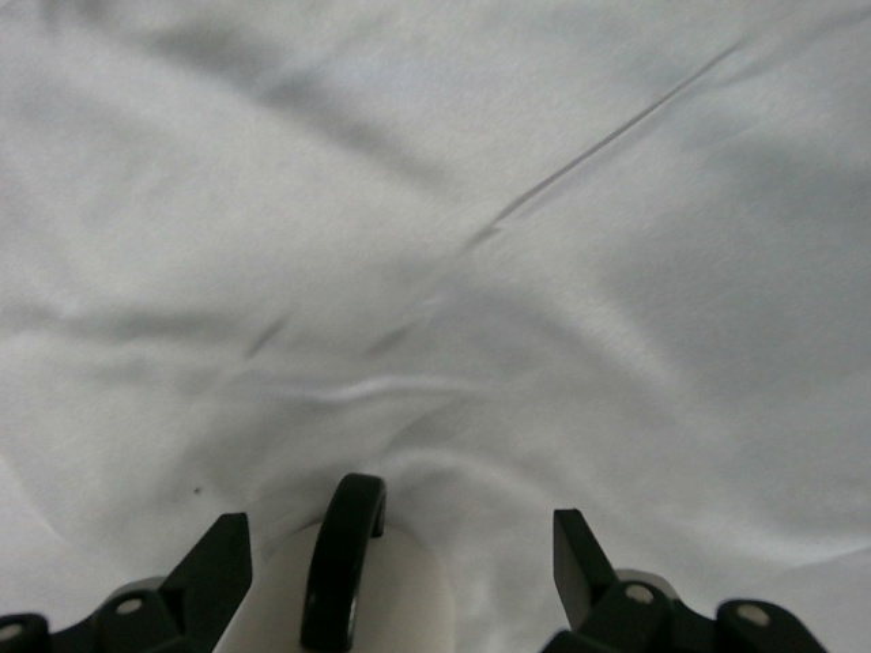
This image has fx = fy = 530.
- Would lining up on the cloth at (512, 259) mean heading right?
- yes
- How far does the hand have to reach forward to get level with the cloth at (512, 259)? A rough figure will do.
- 4 cm
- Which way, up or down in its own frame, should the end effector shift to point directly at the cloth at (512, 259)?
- up
